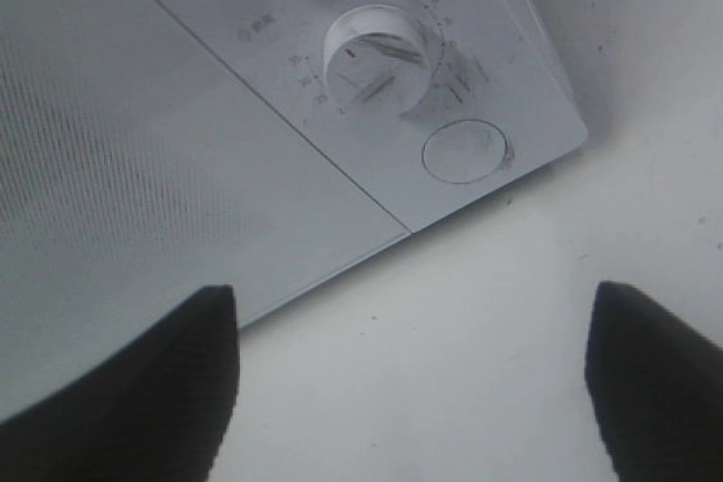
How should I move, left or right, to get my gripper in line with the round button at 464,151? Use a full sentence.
Relative to my fingers, the round button at 464,151 is on my right.

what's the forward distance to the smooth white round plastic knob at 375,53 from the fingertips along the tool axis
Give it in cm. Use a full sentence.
Counting only the direction the gripper points, the smooth white round plastic knob at 375,53 is ahead of the jaw tips by 10.9cm.

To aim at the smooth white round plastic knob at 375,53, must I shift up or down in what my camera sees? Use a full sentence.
To aim directly at the smooth white round plastic knob at 375,53, the end effector must shift, in its own camera frame, up.

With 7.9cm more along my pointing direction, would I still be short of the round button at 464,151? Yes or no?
yes

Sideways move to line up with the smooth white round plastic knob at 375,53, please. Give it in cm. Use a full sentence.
The sideways correction needed to align the end effector with the smooth white round plastic knob at 375,53 is 0.9cm left.

